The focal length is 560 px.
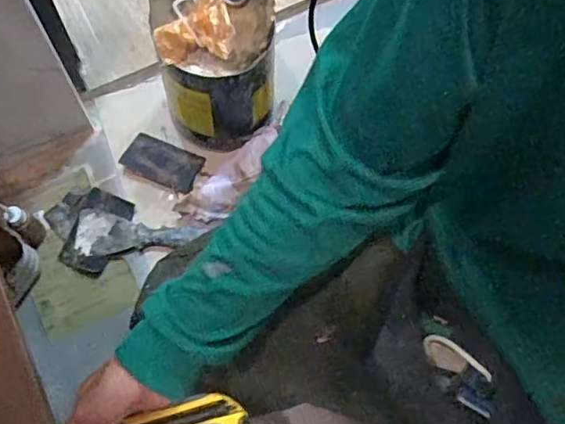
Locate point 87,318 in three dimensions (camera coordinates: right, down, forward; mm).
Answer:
(-277, 152, 779)

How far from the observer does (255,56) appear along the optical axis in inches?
26.59

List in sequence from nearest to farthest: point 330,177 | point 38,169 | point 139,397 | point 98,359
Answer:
point 330,177 < point 139,397 < point 98,359 < point 38,169

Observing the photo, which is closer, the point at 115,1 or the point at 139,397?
the point at 139,397

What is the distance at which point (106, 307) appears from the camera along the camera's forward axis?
78.8 cm

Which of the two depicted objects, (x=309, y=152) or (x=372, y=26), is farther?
(x=309, y=152)

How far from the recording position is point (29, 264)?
0.770 m

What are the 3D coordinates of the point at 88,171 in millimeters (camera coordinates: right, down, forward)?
(-303, -63, 861)

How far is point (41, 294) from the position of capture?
76.8 cm

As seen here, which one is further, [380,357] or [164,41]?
[164,41]

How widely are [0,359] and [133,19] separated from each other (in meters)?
0.572

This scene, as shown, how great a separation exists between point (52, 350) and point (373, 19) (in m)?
0.630

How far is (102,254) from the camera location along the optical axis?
0.799 m

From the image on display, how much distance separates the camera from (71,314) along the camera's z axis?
774 millimetres

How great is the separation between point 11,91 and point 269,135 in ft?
1.158

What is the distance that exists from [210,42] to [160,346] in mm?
377

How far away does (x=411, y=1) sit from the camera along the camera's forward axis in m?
0.313

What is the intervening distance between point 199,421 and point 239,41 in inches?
16.83

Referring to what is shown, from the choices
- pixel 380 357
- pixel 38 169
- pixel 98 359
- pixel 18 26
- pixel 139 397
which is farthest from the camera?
pixel 38 169

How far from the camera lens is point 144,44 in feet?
2.992

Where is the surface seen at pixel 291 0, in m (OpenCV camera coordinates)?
(0.014, -0.364, 0.987)

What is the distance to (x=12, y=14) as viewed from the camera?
645 mm

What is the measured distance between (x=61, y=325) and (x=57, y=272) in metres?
0.078
